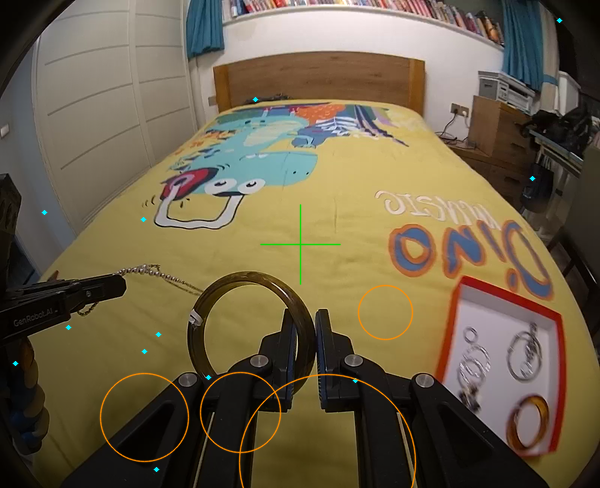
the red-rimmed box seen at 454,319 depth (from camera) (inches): 8.2
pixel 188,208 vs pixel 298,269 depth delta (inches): 6.1
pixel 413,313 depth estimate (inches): 9.9
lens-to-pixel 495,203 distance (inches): 17.6
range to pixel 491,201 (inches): 17.9
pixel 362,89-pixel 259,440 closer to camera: pixel 259,440
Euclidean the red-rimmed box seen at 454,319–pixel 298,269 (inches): 8.2
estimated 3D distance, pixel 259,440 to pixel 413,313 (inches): 8.6
